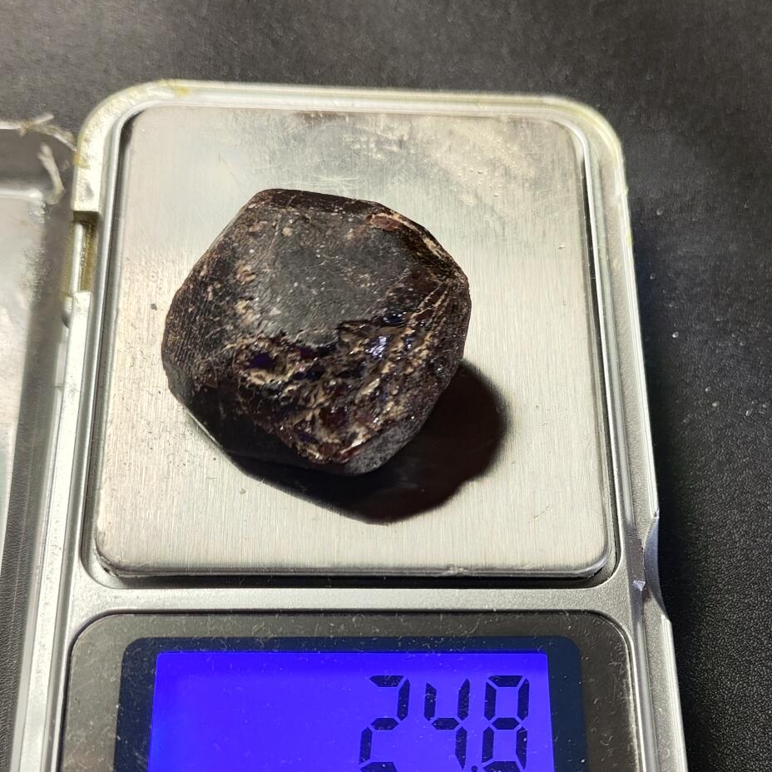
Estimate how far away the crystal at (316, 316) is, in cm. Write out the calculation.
Edge pixels: (164, 328), (468, 328)
True size ≈ 2.8 cm
Size in pixels = 468 − 164 = 304 px
Focal length ≈ 1080 px
Depth = focal length × true size ÷ size in pixels = 1080 × 2.8 ÷ 304 = 9.9 cm
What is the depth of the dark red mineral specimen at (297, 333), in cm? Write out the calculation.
Edge pixels: (162, 331), (468, 331)
True size ≈ 2.9 cm
Size in pixels = 468 − 162 = 306 px
Depth = focal length × true size ÷ size in pixels = 1080 × 2.9 ÷ 306 = 10.2 cm
